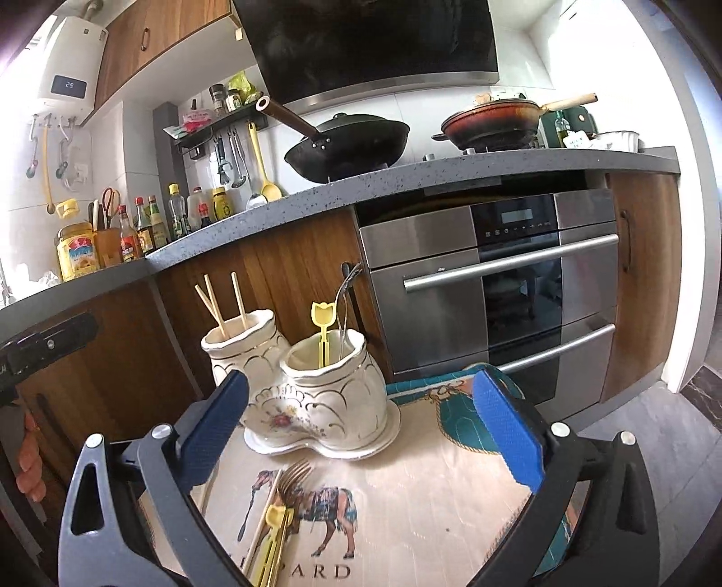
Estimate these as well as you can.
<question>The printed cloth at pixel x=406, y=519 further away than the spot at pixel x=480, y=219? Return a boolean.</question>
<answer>False</answer>
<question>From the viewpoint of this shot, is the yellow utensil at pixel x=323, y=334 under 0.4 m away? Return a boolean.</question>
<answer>True</answer>
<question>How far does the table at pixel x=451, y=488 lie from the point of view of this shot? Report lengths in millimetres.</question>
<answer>183 mm.</answer>
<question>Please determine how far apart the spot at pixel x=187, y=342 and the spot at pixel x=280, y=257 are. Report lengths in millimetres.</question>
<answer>316 mm.</answer>
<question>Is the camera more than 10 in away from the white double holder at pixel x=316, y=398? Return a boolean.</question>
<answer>False</answer>
